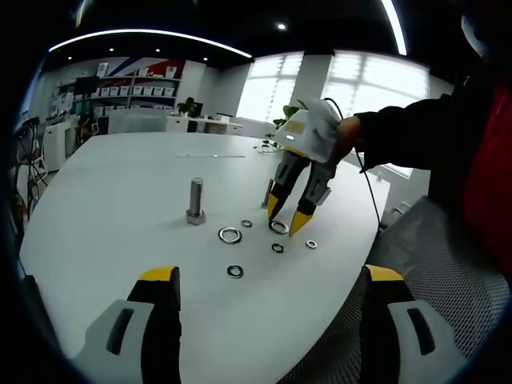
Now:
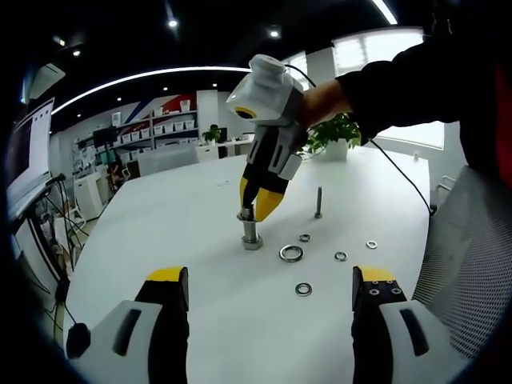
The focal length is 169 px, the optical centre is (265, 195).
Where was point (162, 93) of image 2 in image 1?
[153, 54]
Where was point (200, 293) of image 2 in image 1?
[138, 257]
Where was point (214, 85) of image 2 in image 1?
[205, 59]
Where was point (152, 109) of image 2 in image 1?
[138, 67]
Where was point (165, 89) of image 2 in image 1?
[157, 50]
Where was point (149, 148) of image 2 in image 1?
[123, 106]
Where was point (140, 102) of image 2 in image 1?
[129, 57]
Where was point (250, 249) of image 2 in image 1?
[193, 223]
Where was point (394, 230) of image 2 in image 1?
[338, 236]
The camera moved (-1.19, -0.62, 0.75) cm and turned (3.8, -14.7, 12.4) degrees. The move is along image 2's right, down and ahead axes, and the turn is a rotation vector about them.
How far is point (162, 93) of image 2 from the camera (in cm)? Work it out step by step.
In image 1: (153, 54)
Lens distortion: too large to triangulate
Depth by eye ≈ 398.7 cm
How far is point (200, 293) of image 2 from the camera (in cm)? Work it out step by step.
In image 1: (138, 257)
Lens distortion: too large to triangulate
Depth by eye ≈ 16.7 cm
